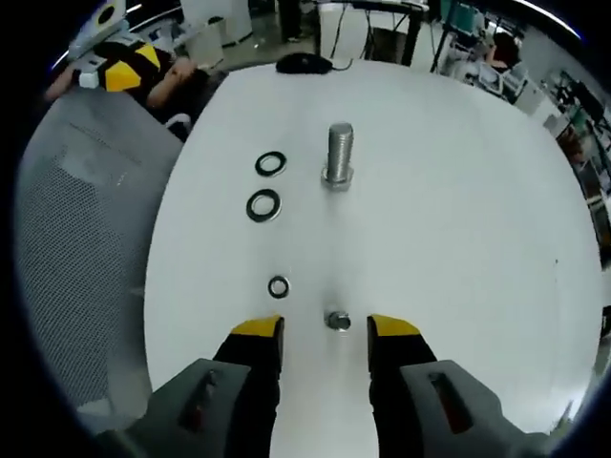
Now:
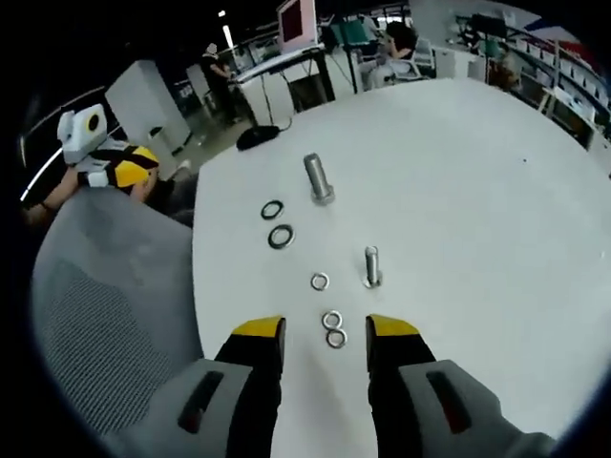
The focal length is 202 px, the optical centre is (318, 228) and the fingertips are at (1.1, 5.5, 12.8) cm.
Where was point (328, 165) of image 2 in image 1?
[360, 139]
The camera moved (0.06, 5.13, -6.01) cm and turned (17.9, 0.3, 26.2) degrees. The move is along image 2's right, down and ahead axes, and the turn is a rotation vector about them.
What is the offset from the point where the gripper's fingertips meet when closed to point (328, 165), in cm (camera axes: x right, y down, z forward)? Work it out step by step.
Same point in image 1: (360, 139)
Lens distortion: too large to triangulate
Depth by eye ≈ 31.1 cm
Right of the camera ≈ 1.7 cm
Down from the camera ≈ -10.0 cm
From the fingertips = (right, down, depth) - fingertips = (1.7, -10.0, 31.1) - (1.1, 5.5, 12.8) = (0.6, -15.5, 18.3) cm
Between the fingers? no
